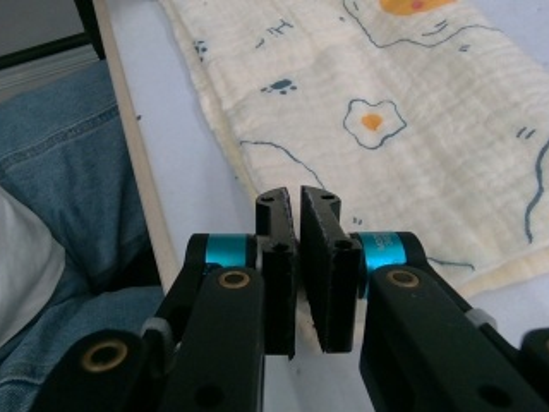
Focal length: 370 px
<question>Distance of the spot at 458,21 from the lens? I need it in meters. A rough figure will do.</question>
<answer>It's 0.21 meters away.</answer>
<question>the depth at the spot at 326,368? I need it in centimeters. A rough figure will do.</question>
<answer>About 13 centimeters.</answer>
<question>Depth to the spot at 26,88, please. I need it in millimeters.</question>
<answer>Estimated at 1124 millimeters.</answer>
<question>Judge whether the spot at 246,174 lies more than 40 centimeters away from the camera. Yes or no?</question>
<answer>No</answer>
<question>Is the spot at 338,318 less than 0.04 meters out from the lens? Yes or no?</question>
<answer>No</answer>
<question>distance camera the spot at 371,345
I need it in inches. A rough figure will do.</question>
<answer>That's 3 inches.</answer>
